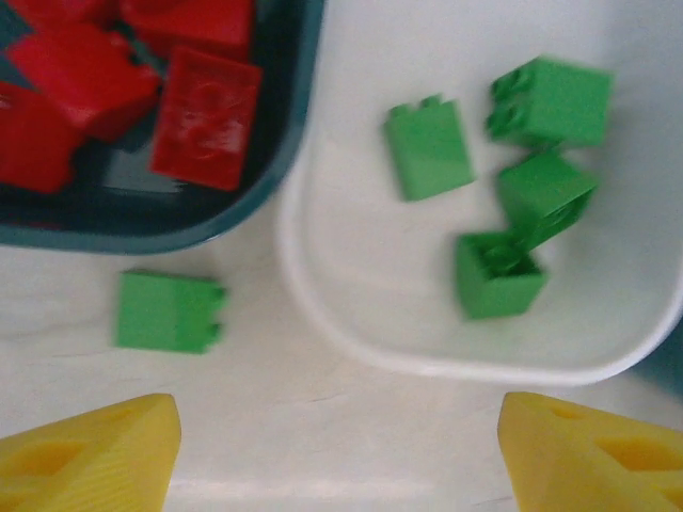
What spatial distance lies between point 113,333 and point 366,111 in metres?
0.15

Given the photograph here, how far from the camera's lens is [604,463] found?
0.06 metres

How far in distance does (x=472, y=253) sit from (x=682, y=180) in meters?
0.09

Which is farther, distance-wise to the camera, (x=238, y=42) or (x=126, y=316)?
(x=126, y=316)

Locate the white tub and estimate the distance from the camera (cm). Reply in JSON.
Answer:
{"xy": [368, 283], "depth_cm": 20.2}

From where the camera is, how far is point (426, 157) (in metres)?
0.18

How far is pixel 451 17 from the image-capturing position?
196 mm

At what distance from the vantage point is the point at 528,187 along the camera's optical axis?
0.630 feet

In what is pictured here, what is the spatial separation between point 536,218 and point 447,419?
11.3cm

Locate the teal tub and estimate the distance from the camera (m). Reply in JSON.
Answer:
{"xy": [213, 233], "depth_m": 0.122}

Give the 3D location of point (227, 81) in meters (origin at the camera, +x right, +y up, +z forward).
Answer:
(-0.040, 0.066, 0.156)

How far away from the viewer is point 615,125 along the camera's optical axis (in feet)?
0.67

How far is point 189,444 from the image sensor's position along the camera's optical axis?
195mm

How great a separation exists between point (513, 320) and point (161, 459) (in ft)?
0.56

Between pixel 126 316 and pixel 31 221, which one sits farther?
pixel 126 316

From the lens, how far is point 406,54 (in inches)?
7.63

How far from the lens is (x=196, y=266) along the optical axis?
0.617 feet

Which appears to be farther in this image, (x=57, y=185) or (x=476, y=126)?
(x=476, y=126)

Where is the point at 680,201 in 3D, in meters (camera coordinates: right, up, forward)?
(0.141, 0.023, 0.170)
